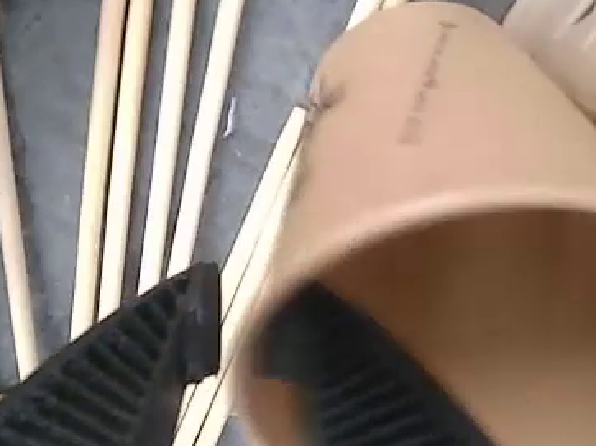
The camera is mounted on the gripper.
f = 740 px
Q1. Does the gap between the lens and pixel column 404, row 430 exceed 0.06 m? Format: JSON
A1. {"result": true}

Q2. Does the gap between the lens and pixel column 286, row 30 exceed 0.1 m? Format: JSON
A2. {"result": true}

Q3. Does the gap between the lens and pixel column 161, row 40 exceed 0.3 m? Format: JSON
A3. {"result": false}

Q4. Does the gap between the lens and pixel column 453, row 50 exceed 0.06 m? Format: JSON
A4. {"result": true}

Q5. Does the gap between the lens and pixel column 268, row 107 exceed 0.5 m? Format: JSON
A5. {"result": false}

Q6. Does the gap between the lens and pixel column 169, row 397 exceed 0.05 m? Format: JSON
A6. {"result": true}

